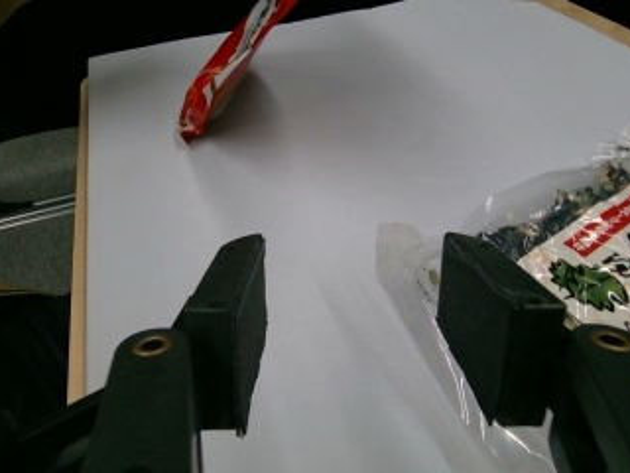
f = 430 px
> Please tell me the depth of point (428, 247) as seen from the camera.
25.3 cm
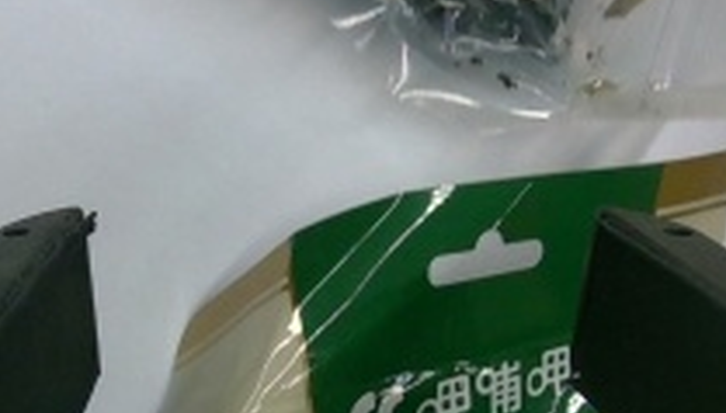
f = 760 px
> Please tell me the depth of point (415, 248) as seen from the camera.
12.6 cm
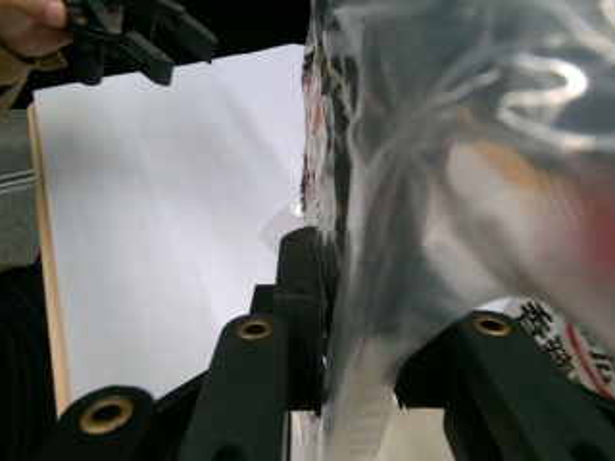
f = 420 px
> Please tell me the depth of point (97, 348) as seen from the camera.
35.9 cm
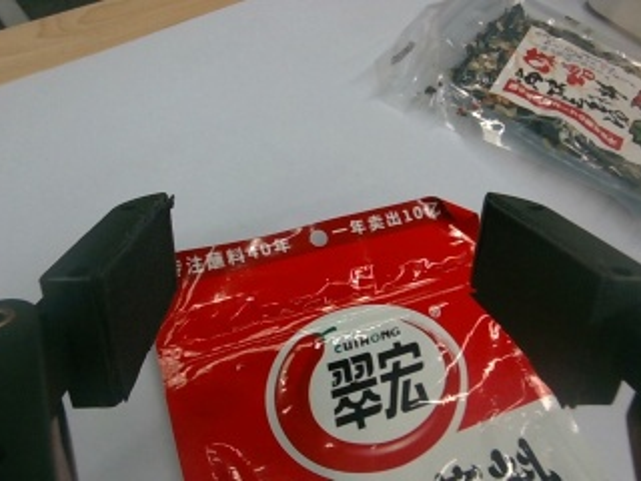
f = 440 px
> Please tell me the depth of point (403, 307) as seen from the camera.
19.5 cm
